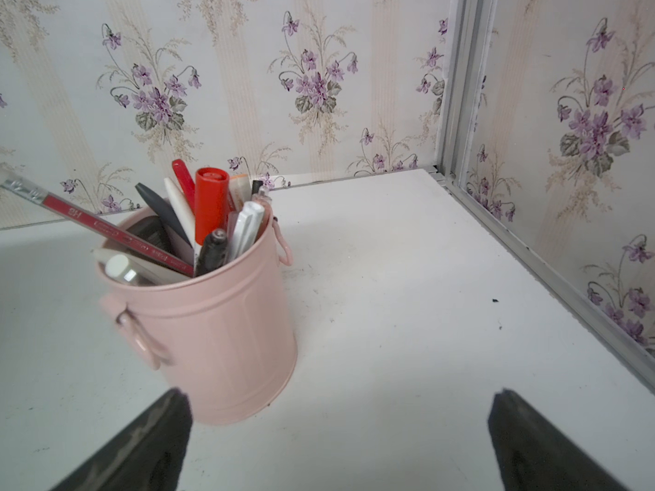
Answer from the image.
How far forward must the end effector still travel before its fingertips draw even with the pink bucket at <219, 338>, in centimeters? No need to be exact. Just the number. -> 6
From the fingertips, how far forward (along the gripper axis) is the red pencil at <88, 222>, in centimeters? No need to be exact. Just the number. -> 7
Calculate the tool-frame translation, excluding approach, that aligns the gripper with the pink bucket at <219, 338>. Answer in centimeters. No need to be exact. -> 6 left and 4 down
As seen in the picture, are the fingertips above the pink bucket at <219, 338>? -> no
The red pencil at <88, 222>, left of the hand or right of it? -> left
